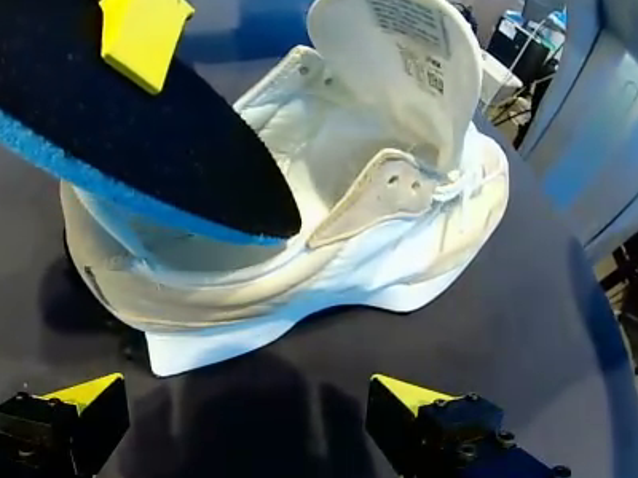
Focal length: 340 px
Comparing the spot at pixel (83, 290) and the spot at pixel (517, 262), the more distant object is the spot at pixel (517, 262).
Seen from the camera, the spot at pixel (125, 335) lies at a depth of 168 mm.
Measured in 3D, the distance from the spot at pixel (125, 335) to the spot at pixel (270, 207) is 130 mm.
Looking at the spot at pixel (495, 53) and the spot at pixel (270, 207), the one further back is the spot at pixel (495, 53).
The scene depth at the spot at pixel (366, 383) is 182 mm.
In camera coordinates, the spot at pixel (292, 335) has a depth of 189 mm.
The spot at pixel (495, 53) lies at a distance from the spot at pixel (292, 335) of about 2678 mm.
